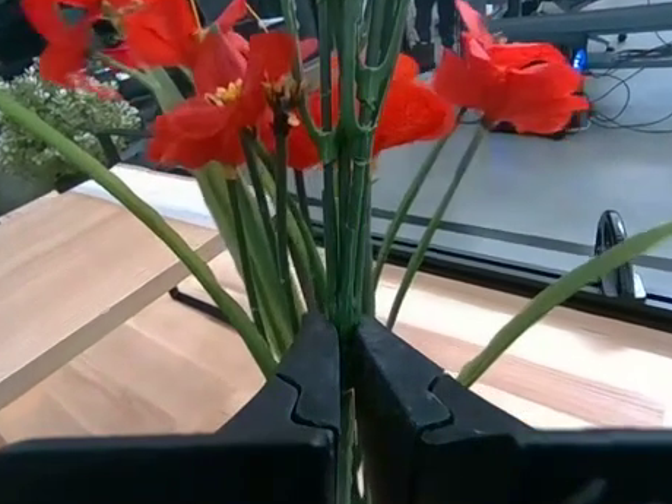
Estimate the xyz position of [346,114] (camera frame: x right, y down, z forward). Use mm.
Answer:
(2, -27, 92)

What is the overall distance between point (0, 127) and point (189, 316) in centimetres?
36.1

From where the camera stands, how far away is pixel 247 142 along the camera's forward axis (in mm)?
109

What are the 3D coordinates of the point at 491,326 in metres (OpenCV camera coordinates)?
(0.117, 0.056, 0.366)

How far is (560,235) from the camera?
5.990 ft

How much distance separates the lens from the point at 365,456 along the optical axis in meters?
0.086

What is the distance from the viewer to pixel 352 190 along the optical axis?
0.317 ft

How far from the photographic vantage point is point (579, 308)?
365 millimetres

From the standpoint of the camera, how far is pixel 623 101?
2640mm

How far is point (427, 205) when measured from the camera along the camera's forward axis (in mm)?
2207

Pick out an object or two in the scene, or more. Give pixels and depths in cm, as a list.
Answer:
- green stems (333, 235): 10.0 cm

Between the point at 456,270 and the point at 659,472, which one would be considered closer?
the point at 659,472

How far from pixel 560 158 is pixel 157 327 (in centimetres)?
233.3

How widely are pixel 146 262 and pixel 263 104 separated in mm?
163

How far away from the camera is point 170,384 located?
372mm

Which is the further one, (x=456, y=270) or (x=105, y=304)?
(x=456, y=270)

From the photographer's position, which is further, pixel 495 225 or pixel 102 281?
pixel 495 225

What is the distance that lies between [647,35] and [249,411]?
3173 mm
